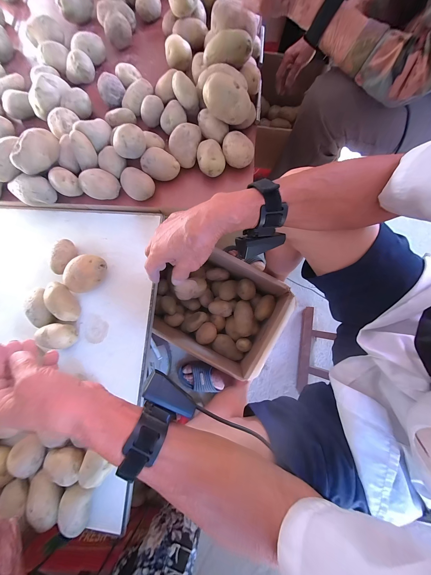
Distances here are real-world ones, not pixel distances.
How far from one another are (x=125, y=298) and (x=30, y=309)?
0.166 meters

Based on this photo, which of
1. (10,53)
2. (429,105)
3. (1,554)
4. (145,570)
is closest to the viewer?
(1,554)

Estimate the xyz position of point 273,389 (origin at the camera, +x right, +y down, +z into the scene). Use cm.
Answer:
(20.6, 36.3, 76.4)

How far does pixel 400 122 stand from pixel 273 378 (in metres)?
0.760

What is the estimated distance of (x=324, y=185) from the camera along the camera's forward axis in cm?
25.5

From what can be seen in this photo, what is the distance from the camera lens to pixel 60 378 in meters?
0.234

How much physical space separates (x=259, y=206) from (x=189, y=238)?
9.2 cm

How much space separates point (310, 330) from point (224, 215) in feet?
2.140

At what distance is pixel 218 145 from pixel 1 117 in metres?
0.469

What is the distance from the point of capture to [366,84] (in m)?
0.369

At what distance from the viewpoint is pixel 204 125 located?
42.2 cm

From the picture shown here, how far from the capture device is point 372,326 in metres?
0.366

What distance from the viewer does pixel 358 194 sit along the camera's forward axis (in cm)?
26.6

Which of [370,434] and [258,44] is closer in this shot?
[370,434]

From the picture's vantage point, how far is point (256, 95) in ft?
1.491

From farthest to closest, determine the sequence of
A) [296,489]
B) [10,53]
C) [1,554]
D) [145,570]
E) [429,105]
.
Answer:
[10,53]
[429,105]
[145,570]
[1,554]
[296,489]

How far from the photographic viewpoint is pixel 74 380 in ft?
0.789

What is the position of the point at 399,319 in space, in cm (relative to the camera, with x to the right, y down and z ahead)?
(31.0, 5.4, 36.0)

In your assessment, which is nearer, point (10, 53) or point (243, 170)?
point (243, 170)

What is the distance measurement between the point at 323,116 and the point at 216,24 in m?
0.256

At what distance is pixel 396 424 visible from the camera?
334 mm

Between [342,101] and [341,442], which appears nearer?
[341,442]

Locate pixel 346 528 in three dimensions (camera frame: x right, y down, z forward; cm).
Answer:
(10.8, 20.0, 17.7)
